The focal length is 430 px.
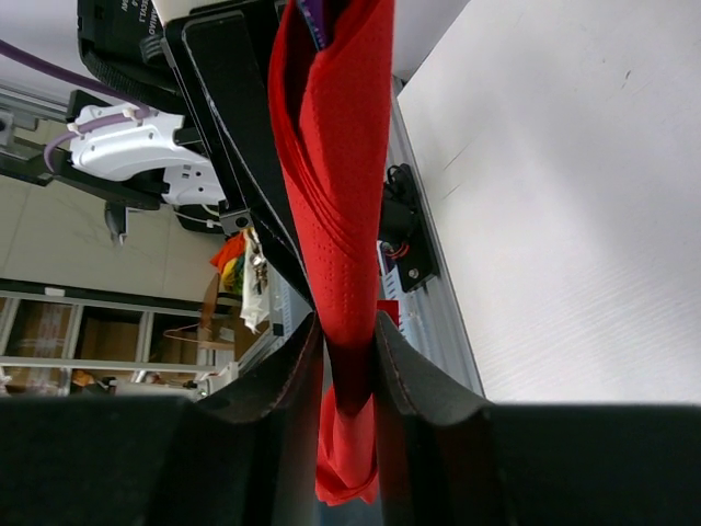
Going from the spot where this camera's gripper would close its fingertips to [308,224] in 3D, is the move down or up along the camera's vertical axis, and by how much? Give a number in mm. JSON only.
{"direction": "up", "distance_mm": 28}

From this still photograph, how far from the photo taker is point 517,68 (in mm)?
508

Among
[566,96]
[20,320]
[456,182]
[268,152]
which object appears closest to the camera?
[268,152]

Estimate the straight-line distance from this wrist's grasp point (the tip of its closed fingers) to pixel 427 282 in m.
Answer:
0.444

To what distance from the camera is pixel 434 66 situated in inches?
25.77

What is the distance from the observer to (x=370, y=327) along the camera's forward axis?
0.384ft

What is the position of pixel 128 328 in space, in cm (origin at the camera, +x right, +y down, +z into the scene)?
(-143.8, 38.2, 273.5)

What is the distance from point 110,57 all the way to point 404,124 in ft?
1.774

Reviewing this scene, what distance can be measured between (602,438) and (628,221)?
40.8 centimetres

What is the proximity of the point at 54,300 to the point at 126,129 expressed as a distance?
8.485ft

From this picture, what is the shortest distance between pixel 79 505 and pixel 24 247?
2.948 metres

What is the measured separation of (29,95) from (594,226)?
2.765 ft

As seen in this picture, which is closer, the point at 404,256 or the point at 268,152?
the point at 268,152

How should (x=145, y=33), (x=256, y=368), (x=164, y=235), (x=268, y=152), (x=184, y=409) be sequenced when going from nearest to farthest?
(x=184, y=409) < (x=256, y=368) < (x=268, y=152) < (x=145, y=33) < (x=164, y=235)

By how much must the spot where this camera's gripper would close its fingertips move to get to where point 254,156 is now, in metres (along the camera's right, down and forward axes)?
(-0.033, -0.058, 0.003)

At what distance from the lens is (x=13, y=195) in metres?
2.412

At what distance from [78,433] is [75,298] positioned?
2913 mm

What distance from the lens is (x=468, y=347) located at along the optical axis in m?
0.501

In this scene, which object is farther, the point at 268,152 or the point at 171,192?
the point at 171,192

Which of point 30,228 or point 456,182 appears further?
point 30,228

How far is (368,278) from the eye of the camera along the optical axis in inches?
4.28

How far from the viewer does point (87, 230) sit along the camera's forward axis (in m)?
2.565

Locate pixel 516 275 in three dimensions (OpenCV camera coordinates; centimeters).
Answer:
(17.7, 0.7, 46.0)

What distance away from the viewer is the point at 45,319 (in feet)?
7.915

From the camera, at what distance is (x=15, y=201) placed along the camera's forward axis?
7.908 ft

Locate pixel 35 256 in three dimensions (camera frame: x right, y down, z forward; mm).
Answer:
(-1770, -67, 2367)

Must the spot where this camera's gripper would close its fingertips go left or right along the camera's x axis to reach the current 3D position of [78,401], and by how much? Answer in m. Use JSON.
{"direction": "left", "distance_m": 0.021}
